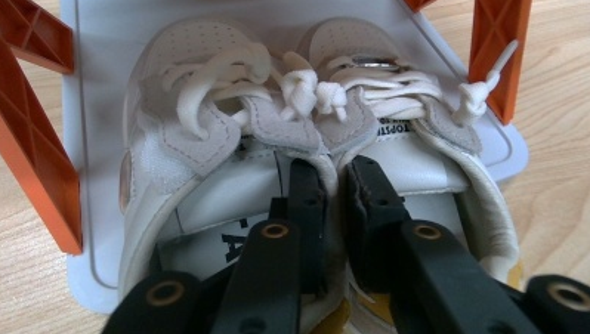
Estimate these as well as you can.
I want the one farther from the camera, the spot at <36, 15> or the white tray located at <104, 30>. the white tray located at <104, 30>
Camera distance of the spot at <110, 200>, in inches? about 6.1 in
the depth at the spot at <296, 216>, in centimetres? about 7.6 cm
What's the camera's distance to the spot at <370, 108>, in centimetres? about 10.2 cm
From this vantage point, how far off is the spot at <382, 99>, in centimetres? about 10.4 cm
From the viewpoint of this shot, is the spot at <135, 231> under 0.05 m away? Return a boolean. false
